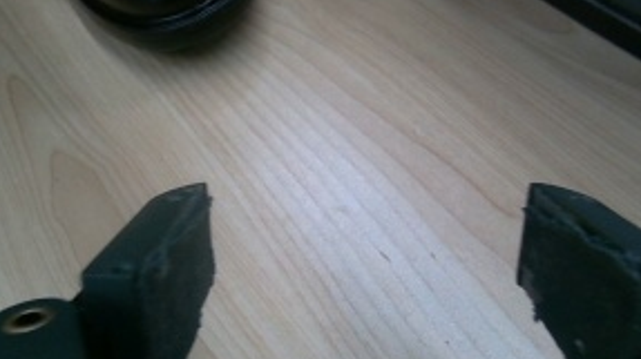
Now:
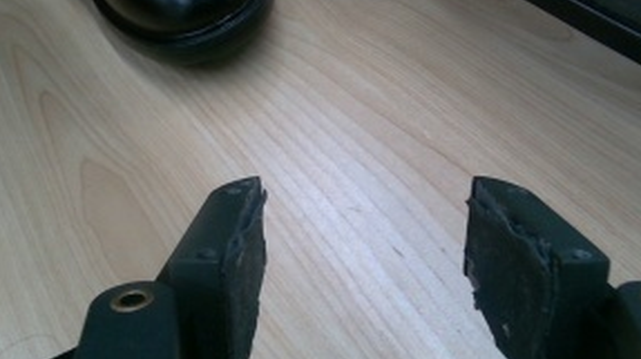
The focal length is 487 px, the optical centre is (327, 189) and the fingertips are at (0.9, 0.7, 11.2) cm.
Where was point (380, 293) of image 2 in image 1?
[366, 300]
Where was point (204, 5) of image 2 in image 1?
out of view
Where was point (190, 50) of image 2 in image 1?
[170, 35]
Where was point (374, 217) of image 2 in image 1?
[360, 218]
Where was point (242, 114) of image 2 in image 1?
[223, 105]
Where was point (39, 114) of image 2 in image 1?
[6, 101]
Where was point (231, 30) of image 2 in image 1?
[212, 14]
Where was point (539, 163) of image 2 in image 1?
[534, 164]
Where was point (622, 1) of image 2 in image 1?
out of view
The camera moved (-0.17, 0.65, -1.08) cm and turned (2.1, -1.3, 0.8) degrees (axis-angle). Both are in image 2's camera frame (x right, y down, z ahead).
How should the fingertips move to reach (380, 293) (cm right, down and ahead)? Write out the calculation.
Match in image 1: (366, 300)
Lens distortion: small
With the camera's turn undone = (366, 300) rotated by (-2.1, 1.3, -0.8) degrees = (379, 319)
Parallax in y = 319 - 293 = 26 px
Pixels from centre = 319 - 189 = 130 px
Depth = (focal length * move down - pixels from centre * move ahead) / parallax = (487 * 0.65 - 130 * (-1.08)) / 26 = (316.55 - (-140.4)) / 26 = 456.95 / 26 = 17.6 cm
Right of the camera = (x - centre x) * depth / focal length = (380 - 327) * 17.6 / 487 = 1.9 cm
Down from the camera = (y - centre y) * depth / focal length = (293 - 189) * 17.6 / 487 = 3.8 cm
From the fingertips = (right, down, depth) - fingertips = (1.9, 3.8, 17.6) - (0.9, 0.7, 11.2) = (1.0, 3.1, 6.4) cm
Would the fingertips close on that exact spot? no
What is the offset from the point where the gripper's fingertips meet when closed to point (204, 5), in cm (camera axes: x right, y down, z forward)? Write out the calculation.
Match in image 1: out of view, so can't triangulate
Depth: about 21.8 cm
Right of the camera = (x - centre x) * depth / focal length = (204 - 327) * 21.8 / 487 = -5.5 cm
Down from the camera = (y - centre y) * depth / focal length = (5 - 189) * 21.8 / 487 = -8.2 cm
From the fingertips = (right, down, depth) - fingertips = (-5.5, -8.2, 21.8) - (0.9, 0.7, 11.2) = (-6.4, -8.9, 10.6) cm
Would the fingertips close on that exact spot? no
